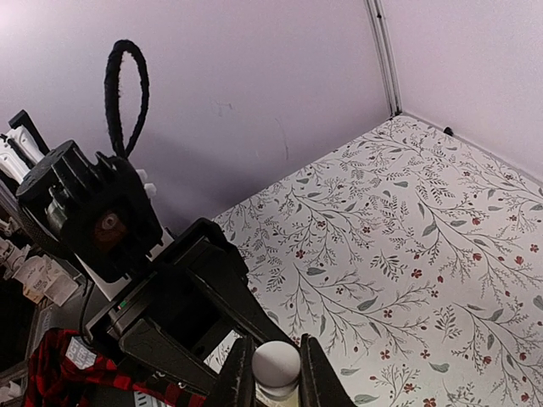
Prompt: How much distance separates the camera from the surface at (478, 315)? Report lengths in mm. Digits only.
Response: 308

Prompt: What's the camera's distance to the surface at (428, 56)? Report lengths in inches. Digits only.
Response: 21.8

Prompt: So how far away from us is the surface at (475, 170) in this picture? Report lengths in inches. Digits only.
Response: 19.2

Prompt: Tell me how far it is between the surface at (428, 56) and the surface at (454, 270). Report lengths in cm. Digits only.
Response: 49.1

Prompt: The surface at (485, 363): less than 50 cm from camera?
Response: Yes

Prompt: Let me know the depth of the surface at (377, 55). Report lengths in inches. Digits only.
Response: 27.1

